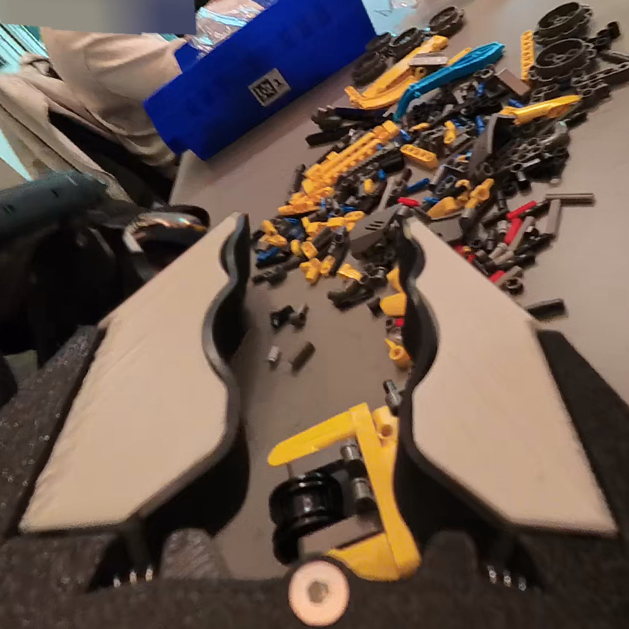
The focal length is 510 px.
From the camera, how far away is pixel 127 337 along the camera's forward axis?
0.304ft

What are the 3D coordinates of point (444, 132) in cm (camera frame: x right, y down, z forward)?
(9.0, -12.6, 33.6)

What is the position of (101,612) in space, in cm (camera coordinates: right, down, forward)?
(-2.1, 2.9, 5.4)

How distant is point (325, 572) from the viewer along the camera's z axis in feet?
0.20

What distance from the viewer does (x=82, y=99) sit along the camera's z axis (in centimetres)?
103.2

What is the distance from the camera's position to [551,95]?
0.30m

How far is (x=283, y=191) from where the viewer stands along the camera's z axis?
0.45 meters

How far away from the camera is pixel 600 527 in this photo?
64 millimetres

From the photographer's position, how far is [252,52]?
0.55m

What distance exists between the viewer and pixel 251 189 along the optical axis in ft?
1.64

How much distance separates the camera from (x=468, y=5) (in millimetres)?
473

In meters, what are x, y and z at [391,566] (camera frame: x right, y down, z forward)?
(0.026, 0.081, 0.173)
